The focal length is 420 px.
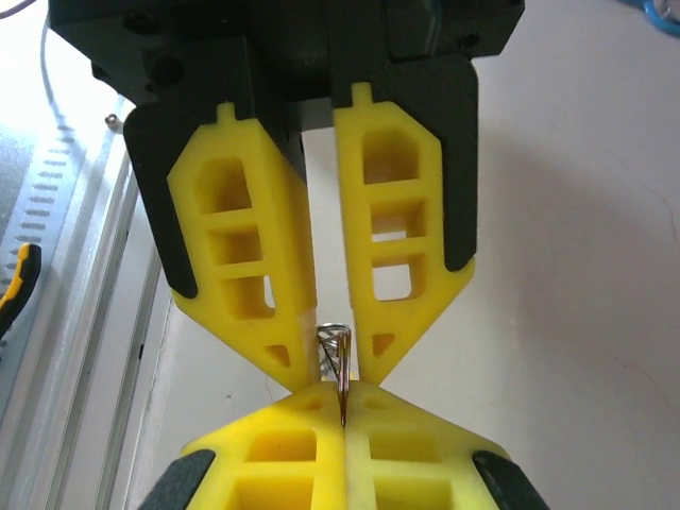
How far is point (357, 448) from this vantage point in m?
0.064

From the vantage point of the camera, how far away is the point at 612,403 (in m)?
0.306

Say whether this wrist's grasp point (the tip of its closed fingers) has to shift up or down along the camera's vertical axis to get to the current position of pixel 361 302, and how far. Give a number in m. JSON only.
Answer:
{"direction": "up", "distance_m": 0.024}

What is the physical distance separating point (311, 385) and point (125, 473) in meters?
0.249

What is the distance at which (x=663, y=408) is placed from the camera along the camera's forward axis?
308 millimetres

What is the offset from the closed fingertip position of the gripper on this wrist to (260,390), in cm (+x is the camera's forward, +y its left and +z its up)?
(19.5, 5.5, -6.0)

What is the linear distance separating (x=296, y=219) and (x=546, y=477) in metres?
0.288

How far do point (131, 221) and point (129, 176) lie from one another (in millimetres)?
39

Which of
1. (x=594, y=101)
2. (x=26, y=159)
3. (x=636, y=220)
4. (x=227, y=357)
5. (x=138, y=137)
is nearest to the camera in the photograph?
(x=138, y=137)

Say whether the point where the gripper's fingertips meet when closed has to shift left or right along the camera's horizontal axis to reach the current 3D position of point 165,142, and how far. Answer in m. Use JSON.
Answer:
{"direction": "left", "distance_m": 0.035}

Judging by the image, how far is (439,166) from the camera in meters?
0.080

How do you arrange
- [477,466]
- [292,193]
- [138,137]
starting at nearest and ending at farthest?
[477,466] < [138,137] < [292,193]

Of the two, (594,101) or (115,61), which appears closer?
(115,61)

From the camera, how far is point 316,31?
0.084m

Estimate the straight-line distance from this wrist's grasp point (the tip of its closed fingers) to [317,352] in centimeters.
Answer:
1.5

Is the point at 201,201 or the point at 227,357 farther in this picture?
the point at 227,357

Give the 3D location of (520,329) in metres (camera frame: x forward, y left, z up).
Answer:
(0.318, -0.139, -0.057)

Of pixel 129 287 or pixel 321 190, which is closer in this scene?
pixel 129 287

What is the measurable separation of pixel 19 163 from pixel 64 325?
0.141m

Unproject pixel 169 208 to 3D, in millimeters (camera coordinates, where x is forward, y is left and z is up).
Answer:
(84, 34, 9)

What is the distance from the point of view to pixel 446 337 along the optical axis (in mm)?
312

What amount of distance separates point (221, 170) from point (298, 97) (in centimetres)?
4.0

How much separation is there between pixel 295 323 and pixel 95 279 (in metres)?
0.273

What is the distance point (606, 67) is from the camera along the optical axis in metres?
0.410

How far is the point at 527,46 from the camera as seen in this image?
41.1 cm

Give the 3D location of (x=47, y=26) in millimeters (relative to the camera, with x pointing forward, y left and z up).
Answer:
(371, 261, 206)

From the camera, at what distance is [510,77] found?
0.397 m
